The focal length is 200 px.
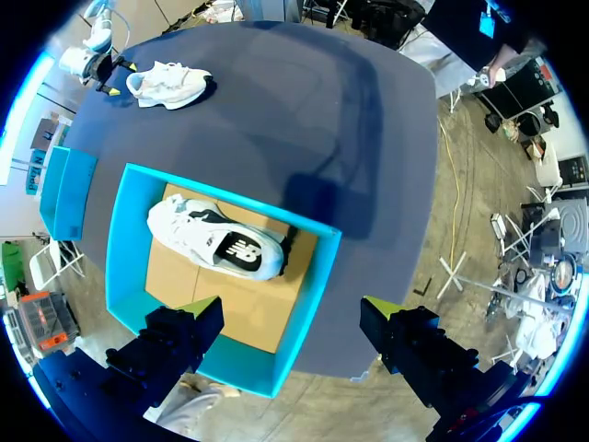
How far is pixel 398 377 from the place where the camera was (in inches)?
45.62

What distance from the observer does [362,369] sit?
0.369m

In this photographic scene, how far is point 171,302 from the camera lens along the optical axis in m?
0.366

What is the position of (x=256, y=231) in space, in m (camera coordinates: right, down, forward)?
(-0.055, 0.009, 0.288)

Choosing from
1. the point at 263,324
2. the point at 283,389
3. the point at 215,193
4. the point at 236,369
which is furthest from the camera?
the point at 283,389

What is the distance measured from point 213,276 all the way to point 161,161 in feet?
0.998

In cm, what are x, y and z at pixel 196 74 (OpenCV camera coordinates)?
(-22.4, -35.1, 30.7)

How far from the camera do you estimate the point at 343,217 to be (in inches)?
14.69

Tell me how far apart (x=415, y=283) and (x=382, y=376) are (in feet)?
2.903

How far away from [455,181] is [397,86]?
1.306 m

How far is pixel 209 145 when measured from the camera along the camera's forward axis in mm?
377

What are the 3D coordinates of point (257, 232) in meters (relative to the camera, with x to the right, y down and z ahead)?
(-0.053, 0.010, 0.285)

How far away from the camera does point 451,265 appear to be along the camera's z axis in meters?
1.153

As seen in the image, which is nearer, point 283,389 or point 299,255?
point 299,255

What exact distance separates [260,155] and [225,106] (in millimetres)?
167

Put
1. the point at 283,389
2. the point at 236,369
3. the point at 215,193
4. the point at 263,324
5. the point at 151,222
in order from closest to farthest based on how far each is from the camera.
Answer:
the point at 215,193
the point at 236,369
the point at 151,222
the point at 263,324
the point at 283,389

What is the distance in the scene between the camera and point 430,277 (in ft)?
3.794

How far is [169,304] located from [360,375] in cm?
50.5

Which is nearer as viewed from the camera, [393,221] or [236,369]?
[236,369]

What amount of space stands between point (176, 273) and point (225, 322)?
154mm

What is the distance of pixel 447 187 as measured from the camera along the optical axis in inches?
45.68

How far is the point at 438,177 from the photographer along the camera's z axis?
1162 millimetres

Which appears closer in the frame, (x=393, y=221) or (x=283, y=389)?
(x=393, y=221)
